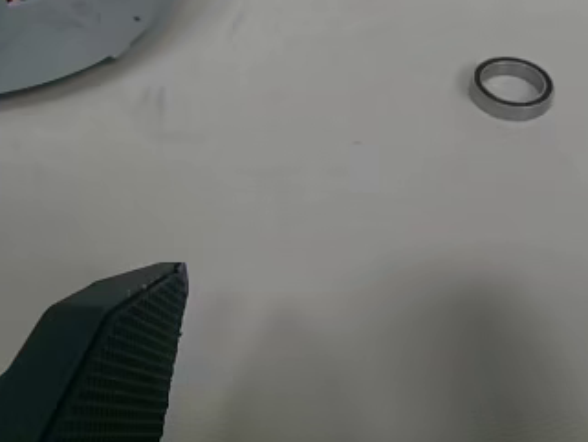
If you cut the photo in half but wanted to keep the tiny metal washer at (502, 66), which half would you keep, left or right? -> right
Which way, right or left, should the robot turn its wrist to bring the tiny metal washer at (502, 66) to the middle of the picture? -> right
